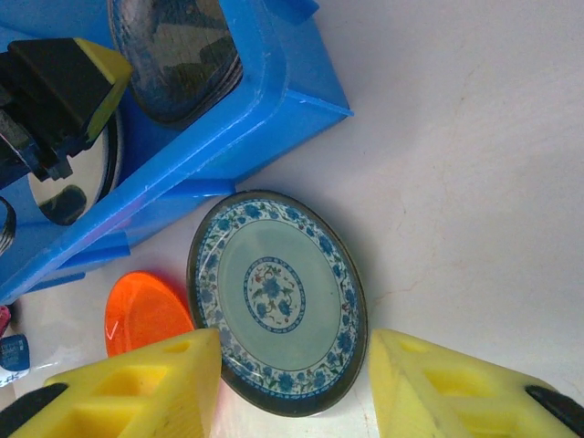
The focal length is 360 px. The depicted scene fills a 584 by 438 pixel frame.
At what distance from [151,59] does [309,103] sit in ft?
0.552

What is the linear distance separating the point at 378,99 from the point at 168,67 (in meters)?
0.155

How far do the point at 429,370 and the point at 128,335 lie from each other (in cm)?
35.3

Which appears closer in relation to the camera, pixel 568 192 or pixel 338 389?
pixel 568 192

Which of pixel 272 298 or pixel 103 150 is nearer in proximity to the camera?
pixel 272 298

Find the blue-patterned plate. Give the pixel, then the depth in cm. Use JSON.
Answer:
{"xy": [276, 302], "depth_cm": 24.8}

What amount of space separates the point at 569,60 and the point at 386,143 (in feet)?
0.275

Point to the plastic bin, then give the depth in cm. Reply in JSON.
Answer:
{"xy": [301, 91], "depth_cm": 15.0}

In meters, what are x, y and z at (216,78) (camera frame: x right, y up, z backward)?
(-0.047, 0.090, -0.227)

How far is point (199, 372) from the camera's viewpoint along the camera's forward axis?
7.5 centimetres

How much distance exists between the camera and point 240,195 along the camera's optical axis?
0.787 ft

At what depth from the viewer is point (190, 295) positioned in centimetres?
28.1

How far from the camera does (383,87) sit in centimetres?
19.4

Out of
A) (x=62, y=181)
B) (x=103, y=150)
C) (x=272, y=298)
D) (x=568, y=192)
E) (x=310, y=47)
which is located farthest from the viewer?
(x=62, y=181)

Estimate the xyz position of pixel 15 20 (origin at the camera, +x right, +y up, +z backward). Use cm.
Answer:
(-24.3, 17.5, -31.4)

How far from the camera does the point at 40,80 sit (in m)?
0.209

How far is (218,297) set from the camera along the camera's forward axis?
279 mm

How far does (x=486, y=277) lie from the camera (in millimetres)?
174

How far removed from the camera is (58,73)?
0.709 feet
